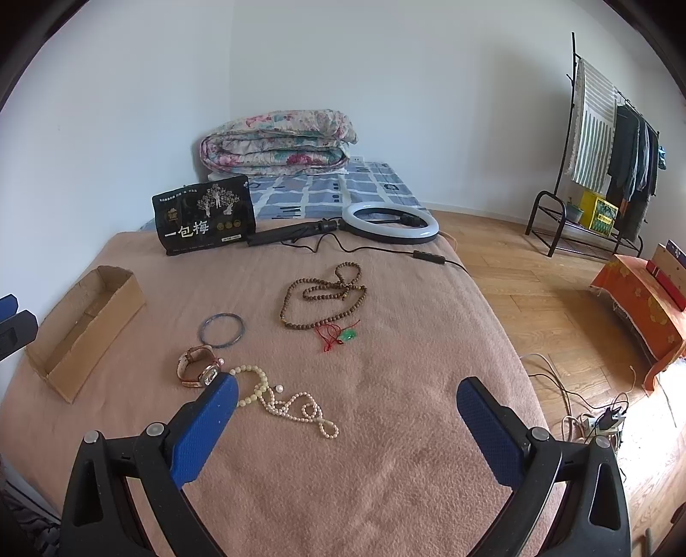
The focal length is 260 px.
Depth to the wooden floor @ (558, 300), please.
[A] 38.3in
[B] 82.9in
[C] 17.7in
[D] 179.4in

[A] 38.3in

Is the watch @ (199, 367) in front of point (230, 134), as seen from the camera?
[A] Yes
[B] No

[A] Yes

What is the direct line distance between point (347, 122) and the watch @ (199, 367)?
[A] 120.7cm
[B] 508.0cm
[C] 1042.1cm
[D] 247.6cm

[A] 120.7cm

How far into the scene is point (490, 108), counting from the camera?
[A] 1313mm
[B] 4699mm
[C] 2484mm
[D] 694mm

[A] 1313mm

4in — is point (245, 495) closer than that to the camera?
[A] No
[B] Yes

[A] No

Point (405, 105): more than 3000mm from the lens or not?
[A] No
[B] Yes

[A] No

